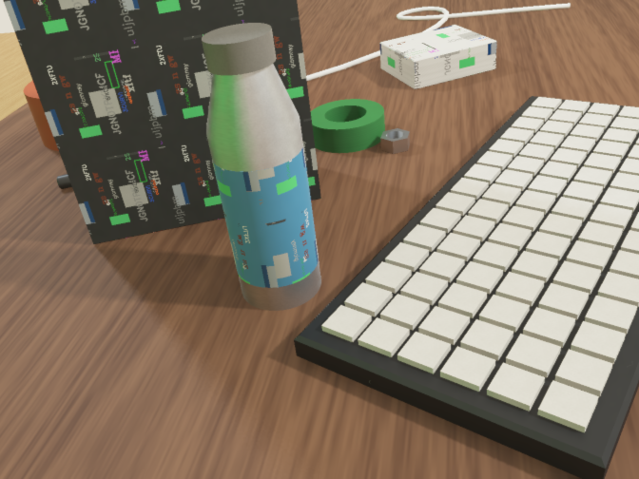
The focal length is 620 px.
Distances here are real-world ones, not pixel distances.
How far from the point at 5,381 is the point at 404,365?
0.19 metres

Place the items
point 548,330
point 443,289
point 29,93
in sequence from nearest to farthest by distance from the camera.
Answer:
point 548,330 < point 443,289 < point 29,93

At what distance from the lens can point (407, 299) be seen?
11.28 inches

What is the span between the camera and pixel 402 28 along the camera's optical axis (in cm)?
70.9

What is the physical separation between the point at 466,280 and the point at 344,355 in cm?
7.1

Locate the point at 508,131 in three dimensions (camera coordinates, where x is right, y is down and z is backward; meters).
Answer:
(0.125, -0.072, -0.420)

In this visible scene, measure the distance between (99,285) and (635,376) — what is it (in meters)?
0.27

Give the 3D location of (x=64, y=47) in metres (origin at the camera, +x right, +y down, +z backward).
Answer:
(-0.136, -0.103, -0.325)

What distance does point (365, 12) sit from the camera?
78.9 centimetres

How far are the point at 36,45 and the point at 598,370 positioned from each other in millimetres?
308

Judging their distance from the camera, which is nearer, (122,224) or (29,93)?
(122,224)

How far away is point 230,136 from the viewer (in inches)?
10.46

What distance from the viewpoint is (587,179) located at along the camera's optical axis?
1.174 ft

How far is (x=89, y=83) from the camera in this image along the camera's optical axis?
33.7 centimetres

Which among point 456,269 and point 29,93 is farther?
point 29,93

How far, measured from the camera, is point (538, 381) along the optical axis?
0.24 metres

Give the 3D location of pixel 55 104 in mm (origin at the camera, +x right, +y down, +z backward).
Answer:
(-147, -76, -339)

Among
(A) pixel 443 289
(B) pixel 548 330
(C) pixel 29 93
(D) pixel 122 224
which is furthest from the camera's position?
(C) pixel 29 93

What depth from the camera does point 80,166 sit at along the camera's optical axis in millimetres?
361

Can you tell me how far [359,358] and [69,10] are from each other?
230 millimetres

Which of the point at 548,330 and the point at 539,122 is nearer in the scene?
the point at 548,330

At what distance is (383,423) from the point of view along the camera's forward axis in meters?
0.25

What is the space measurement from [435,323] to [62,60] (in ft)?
0.78
